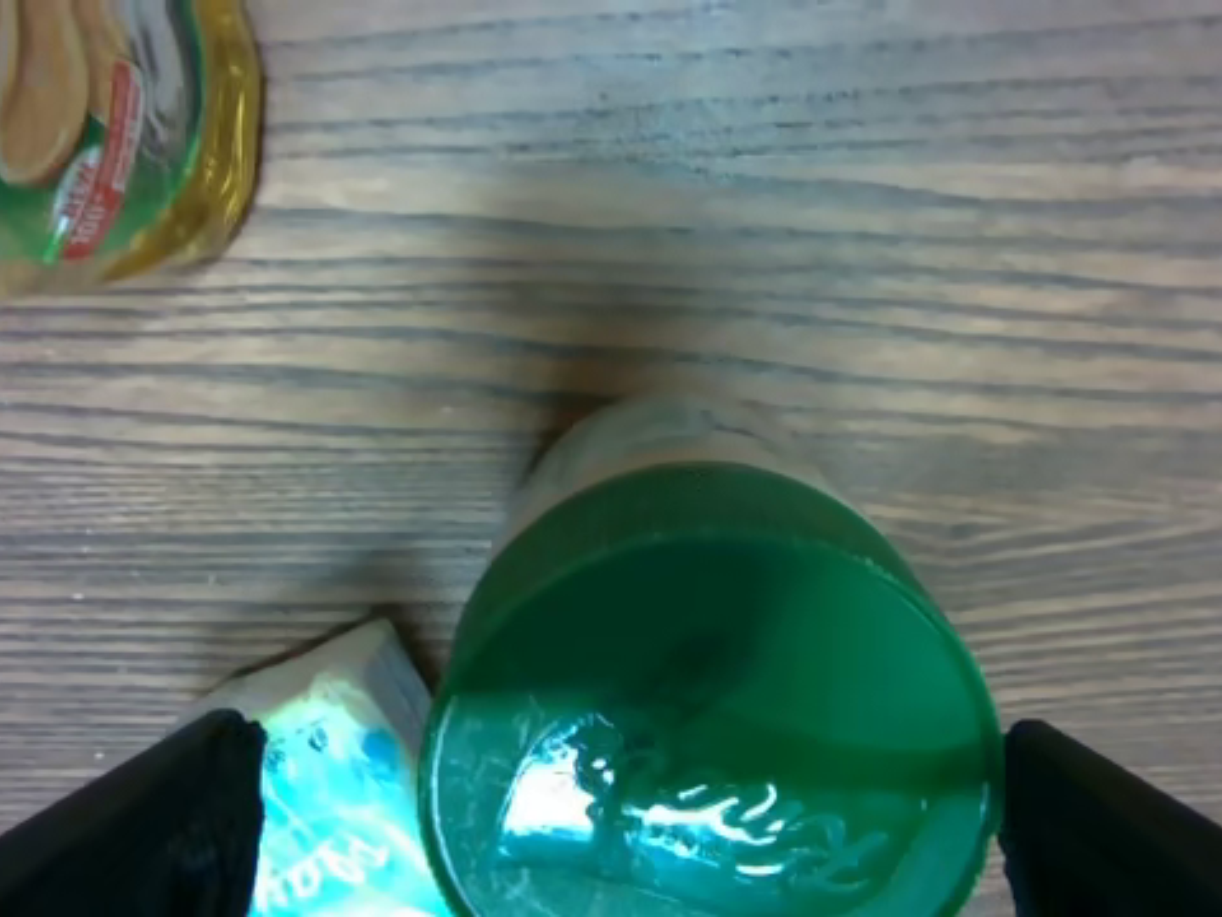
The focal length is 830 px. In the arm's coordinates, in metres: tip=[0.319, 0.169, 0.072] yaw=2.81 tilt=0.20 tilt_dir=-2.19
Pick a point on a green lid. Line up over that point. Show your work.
Green lid: at (706, 701)
Going straight down, the gripper lands at: (645, 757)
Error right in the picture ~ 0.006 m
Error up in the picture ~ 0.013 m
Picture right, in the arm's axes = (cos(yaw), sin(yaw)) = (cos(2.81), sin(2.81)) = (-0.946, 0.326)
Picture up, in the arm's axes = (-sin(yaw), cos(yaw)) = (-0.326, -0.946)
Move = error right * picture right + error up * picture up = 0.006 * (-0.946, 0.326) + 0.013 * (-0.326, -0.946) = (-0.010, -0.010) m
Target = tip + move = (0.319, 0.169) + (-0.010, -0.010) = (0.309, 0.159) m
Length of the move = sqrt((-0.010)**2 + (-0.010)**2) = 0.014 m
Lined up to begin with (within 0.02 m)? 0.014 < 0.02, so yes
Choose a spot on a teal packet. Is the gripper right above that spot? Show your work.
Teal packet: at (337, 762)
Going straight down, the gripper lands at: (645, 757)
Error right in the picture ~ -0.053 m
Error up in the picture ~ -0.034 m
Picture right, in the arm's axes = (cos(yaw), sin(yaw)) = (cos(2.81), sin(2.81)) = (-0.946, 0.326)
Picture up, in the arm's axes = (-sin(yaw), cos(yaw)) = (-0.326, -0.946)
Move = error right * picture right + error up * picture up = -0.053 * (-0.946, 0.326) + (-0.034) * (-0.326, -0.946) = (0.061, 0.015) m
Target = tip + move = (0.319, 0.169) + (0.061, 0.015) = (0.380, 0.184) m
Length of the move = sqrt(0.061**2 + 0.015**2) = 0.063 m
Lined up (within 0.02 m)? 0.063 >= 0.02, so no
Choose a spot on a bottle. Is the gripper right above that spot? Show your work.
Bottle: at (47, 128)
Going straight down, the gripper lands at: (645, 757)
Error right in the picture ~ -0.071 m
Error up in the picture ~ 0.071 m
Picture right, in the arm's axes = (cos(yaw), sin(yaw)) = (cos(2.81), sin(2.81)) = (-0.946, 0.326)
Picture up, in the arm's axes = (-sin(yaw), cos(yaw)) = (-0.326, -0.946)
Move = error right * picture right + error up * picture up = -0.071 * (-0.946, 0.326) + 0.071 * (-0.326, -0.946) = (0.044, -0.090) m
Target = tip + move = (0.319, 0.169) + (0.044, -0.090) = (0.363, 0.079) m
Length of the move = sqrt(0.044**2 + (-0.090)**2) = 0.100 m
Lined up (within 0.02 m)? 0.100 >= 0.02, so no
